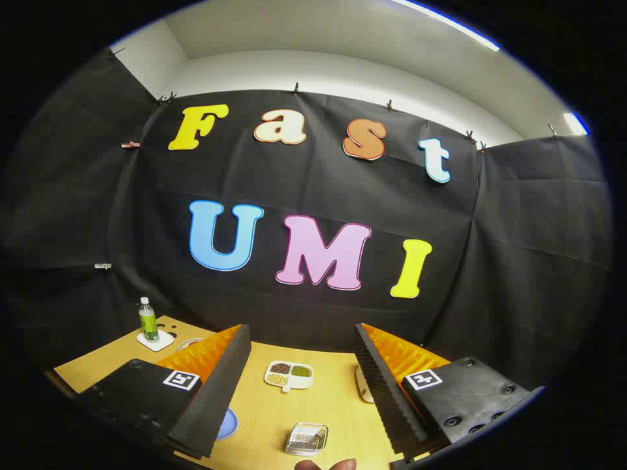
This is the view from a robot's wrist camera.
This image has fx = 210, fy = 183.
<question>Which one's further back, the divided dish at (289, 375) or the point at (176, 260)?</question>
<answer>the point at (176, 260)</answer>
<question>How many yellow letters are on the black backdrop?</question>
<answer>There are two yellow letters on the backdrop.</answer>
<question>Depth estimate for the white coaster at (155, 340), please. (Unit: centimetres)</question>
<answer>56.6 cm</answer>
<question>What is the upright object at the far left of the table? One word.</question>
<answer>Bottle</answer>
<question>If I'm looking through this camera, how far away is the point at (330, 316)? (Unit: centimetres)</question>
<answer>87.4 cm</answer>
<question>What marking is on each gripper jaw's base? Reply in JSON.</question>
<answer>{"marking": "black and white square tag"}</answer>
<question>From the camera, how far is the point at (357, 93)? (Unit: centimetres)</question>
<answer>92.2 cm</answer>
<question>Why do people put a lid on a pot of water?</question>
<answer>To make it boil faster</answer>
